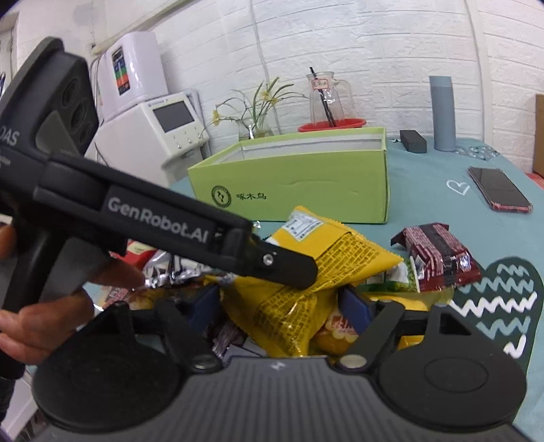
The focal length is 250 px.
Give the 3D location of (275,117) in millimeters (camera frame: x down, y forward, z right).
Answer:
(-364, 788, -20)

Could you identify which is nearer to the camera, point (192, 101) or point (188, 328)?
point (188, 328)

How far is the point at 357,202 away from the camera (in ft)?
0.938

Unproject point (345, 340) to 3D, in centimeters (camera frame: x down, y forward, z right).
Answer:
(6.8, 13.7, 3.8)

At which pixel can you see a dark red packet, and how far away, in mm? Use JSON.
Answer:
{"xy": [438, 255], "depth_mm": 181}

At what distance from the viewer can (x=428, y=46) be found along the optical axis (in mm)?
484

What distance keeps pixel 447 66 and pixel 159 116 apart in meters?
0.906

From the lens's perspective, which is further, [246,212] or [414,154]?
[414,154]

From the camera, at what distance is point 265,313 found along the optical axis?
127mm

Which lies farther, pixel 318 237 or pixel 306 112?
pixel 306 112

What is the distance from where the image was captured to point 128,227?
6.7 cm

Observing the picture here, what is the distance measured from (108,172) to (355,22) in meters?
0.783

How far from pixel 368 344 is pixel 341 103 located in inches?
26.37

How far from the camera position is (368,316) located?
10.0 centimetres

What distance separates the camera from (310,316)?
128 millimetres

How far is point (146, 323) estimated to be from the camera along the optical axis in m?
0.078

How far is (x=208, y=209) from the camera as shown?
7.7 cm

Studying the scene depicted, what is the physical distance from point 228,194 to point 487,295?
337mm
